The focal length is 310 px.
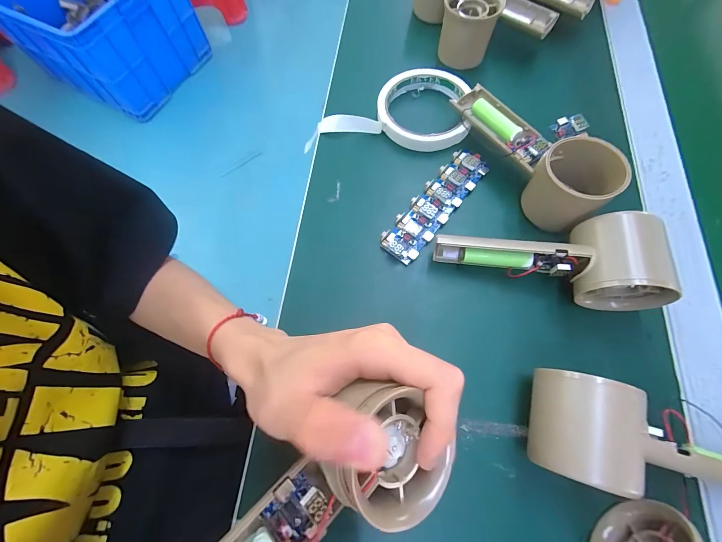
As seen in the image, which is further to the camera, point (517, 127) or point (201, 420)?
point (201, 420)

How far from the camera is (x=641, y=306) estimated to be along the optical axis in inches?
9.09

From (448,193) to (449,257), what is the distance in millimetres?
62

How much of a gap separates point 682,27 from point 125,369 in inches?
68.77

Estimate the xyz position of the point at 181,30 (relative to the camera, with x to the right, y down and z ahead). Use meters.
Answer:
(-0.635, -0.847, 1.105)

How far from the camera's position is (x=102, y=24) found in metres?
0.927

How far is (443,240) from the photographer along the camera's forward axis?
235mm

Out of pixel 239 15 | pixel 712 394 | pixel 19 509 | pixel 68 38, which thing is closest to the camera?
pixel 19 509

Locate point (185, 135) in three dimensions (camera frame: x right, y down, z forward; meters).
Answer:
(-0.759, -0.582, 1.350)

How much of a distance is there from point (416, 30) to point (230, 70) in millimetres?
1440

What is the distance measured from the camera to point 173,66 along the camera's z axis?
1.149 metres

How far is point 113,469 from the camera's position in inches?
11.15

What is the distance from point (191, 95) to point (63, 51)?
1.243 feet

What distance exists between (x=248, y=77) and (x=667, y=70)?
173.1 cm

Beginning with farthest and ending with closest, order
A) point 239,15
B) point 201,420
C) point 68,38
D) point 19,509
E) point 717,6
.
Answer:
1. point 239,15
2. point 717,6
3. point 68,38
4. point 201,420
5. point 19,509

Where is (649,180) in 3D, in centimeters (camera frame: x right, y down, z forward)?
(26.2, -8.3, 28.4)

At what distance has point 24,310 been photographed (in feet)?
0.633

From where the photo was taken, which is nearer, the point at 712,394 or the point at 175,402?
the point at 712,394

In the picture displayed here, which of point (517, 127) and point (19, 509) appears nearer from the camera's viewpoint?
point (19, 509)

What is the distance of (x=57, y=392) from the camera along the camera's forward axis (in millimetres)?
225

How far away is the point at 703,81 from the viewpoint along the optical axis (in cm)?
106.4

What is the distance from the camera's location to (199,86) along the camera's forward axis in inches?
50.36

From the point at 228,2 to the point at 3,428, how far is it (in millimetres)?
1637
